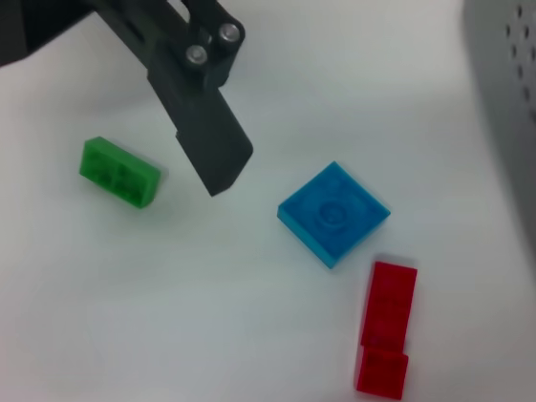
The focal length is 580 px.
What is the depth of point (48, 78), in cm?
26.5
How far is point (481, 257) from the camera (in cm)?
23.2
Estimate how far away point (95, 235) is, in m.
0.235
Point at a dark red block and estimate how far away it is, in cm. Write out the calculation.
Pixel: (393, 284)
Endpoints: (380, 349), (396, 264)
Span in the image = √((396 − 380)² + (349 − 264)²) = 86 px
Physical span ≈ 3.2 cm
Distance = focal length × physical span / span in the image = 580 × 3.2 / 86 = 21.6 cm
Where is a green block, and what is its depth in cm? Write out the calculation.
Pixel: (131, 179)
Endpoints: (83, 152), (155, 192)
Span in the image = √((155 − 83)² + (192 − 152)²) = 82 px
Physical span ≈ 3.3 cm
Distance = focal length × physical span / span in the image = 580 × 3.3 / 82 = 23.3 cm
